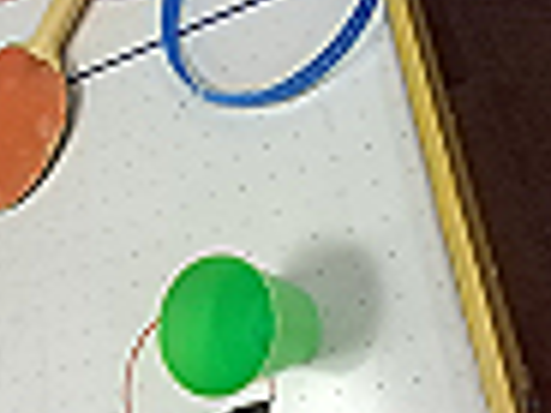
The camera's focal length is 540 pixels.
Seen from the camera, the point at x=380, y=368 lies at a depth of 32.8 cm.
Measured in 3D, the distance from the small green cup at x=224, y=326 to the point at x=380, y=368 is 10.3 cm.
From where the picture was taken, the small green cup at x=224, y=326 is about 36.0 cm away.
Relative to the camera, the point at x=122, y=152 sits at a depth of 47.8 cm.
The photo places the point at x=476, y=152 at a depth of 109.6 cm.
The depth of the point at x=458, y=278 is 30.0 cm.
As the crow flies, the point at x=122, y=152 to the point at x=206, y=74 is 9.8 cm.
